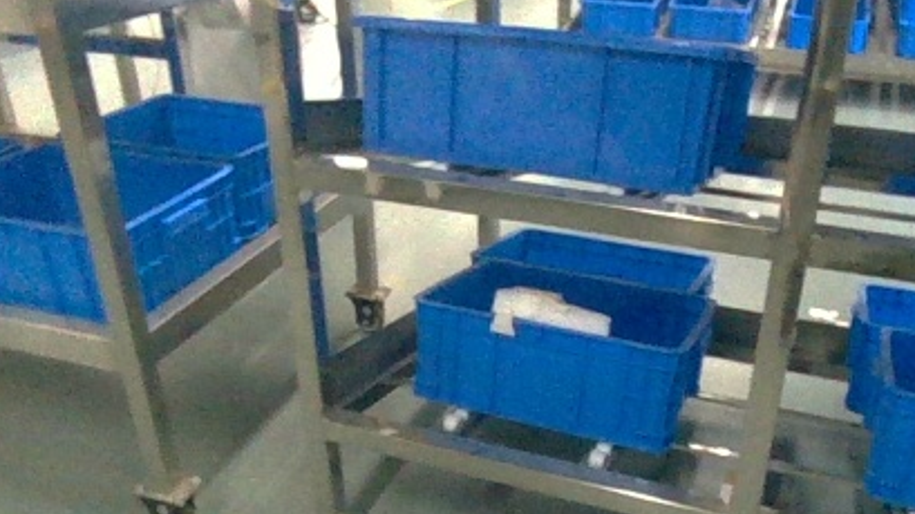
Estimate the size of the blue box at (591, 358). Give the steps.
Physical size ≈ 42.8 cm
Opposite edges: (418, 327), (695, 378)
Size in the image = √((695 − 418)² + (378 − 327)²) = 282 px
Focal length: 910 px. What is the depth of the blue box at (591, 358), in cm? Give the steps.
Depth = focal length × physical size / size in the image = 910 × 42.8 / 282 = 138.1 cm
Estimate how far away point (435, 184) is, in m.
1.121
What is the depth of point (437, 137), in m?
1.160
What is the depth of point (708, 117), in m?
1.048
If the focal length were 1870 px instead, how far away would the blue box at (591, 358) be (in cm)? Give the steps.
Depth = focal length × physical size / size in the image = 1870 × 42.8 / 282 = 283.8 cm
